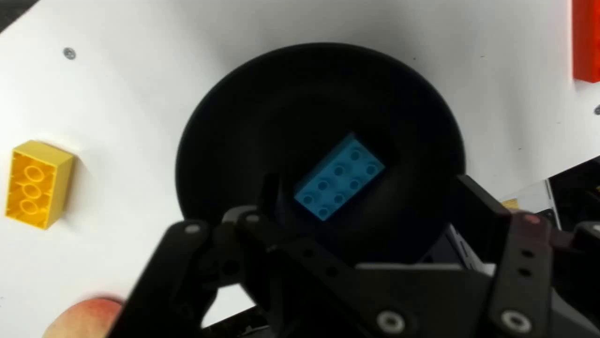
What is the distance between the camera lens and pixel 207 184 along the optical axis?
0.733 feet

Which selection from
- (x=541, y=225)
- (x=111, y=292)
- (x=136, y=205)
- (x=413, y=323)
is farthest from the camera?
(x=111, y=292)

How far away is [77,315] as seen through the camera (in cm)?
30.2

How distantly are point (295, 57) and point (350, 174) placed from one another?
3.42 inches

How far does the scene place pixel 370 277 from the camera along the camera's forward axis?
83mm

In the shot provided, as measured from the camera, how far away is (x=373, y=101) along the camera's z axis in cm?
21.9

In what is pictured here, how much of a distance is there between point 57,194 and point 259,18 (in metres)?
0.201

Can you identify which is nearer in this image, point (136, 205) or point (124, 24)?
point (124, 24)

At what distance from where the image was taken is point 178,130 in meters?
0.253

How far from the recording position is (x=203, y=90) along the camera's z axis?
0.789 feet

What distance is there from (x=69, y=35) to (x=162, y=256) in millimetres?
208

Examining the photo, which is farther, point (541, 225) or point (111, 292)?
point (111, 292)

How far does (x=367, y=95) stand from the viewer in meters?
0.218

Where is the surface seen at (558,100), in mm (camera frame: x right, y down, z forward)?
(176, -48, 235)

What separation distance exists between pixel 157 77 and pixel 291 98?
0.311 ft

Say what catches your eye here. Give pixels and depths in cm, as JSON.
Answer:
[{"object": "blue brick", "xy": [340, 178], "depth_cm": 23.1}, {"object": "yellow brick", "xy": [40, 185], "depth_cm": 25.5}]

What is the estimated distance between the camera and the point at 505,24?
21.7cm

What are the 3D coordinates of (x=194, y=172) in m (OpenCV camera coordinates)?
(-0.065, 0.002, 0.213)
